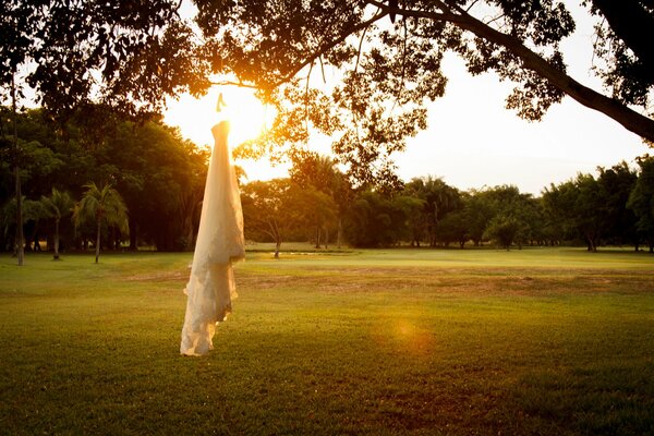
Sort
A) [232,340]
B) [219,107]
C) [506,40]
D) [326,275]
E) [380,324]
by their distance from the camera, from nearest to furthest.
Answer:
[219,107] < [506,40] < [232,340] < [380,324] < [326,275]

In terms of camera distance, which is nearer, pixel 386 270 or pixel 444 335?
pixel 444 335

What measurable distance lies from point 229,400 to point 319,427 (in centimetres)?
145

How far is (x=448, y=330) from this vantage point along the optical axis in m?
11.2

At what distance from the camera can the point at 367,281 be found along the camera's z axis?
24328 mm

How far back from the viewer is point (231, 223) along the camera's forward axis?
6008 millimetres

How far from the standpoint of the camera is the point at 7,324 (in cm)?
1182

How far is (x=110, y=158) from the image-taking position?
2421 inches

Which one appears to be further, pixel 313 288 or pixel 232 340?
pixel 313 288

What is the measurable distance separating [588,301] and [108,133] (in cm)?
1554

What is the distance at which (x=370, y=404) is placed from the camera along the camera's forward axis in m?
6.50

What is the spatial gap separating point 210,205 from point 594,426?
507cm

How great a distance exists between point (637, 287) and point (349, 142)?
16.1m

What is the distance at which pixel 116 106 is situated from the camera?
9914 mm

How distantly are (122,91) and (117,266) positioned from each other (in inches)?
1102

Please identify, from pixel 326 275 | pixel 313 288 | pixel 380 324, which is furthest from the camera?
pixel 326 275

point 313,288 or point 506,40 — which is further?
point 313,288

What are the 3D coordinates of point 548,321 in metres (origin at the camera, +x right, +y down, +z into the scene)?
(5.54, 2.57, 12.83)

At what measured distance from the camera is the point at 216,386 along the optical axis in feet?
23.6

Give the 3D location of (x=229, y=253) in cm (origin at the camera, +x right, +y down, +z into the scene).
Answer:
(-114, 41, 600)

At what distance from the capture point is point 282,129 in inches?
495

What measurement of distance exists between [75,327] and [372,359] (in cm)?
690

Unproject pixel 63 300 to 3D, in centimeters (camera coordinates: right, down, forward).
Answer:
(-867, 271, 1692)
